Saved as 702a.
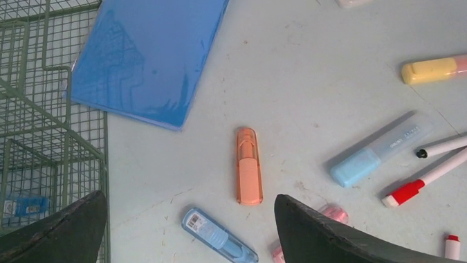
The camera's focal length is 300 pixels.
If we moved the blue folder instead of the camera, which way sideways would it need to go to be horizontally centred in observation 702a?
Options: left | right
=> right
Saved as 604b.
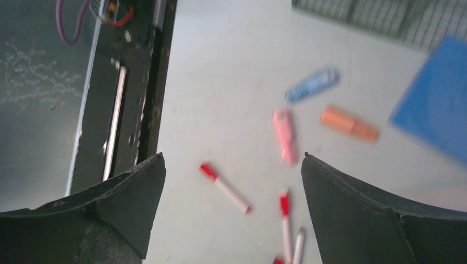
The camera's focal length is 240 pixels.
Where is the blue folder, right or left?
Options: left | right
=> right
